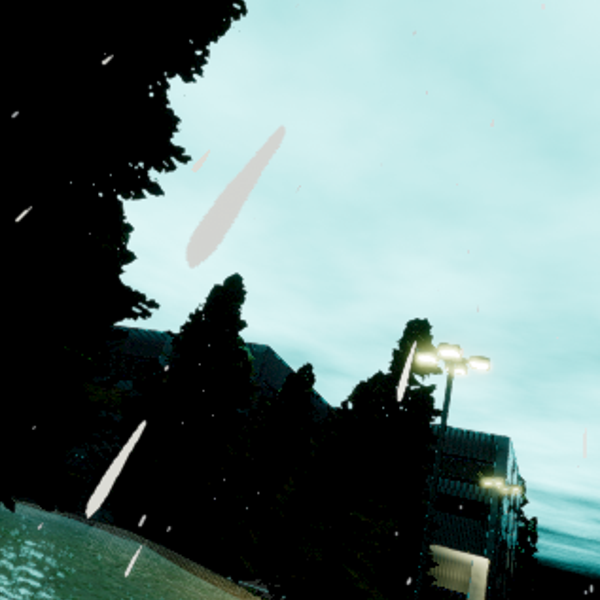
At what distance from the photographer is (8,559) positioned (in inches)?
502

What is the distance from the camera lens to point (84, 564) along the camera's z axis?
50.1 feet

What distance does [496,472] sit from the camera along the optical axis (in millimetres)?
51351

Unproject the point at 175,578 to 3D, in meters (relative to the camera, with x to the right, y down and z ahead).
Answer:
(-3.95, 8.58, 19.27)

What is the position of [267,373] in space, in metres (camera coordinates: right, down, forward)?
(-2.58, 5.42, 45.94)

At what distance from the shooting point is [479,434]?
175ft

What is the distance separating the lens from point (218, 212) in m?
0.61

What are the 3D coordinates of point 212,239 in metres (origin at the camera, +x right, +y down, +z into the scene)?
(-0.09, -0.06, 0.59)

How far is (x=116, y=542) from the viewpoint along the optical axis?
21020 millimetres

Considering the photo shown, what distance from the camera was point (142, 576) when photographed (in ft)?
56.3

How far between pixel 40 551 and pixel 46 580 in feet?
8.22

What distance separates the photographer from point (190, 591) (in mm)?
18138

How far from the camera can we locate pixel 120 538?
22382 mm
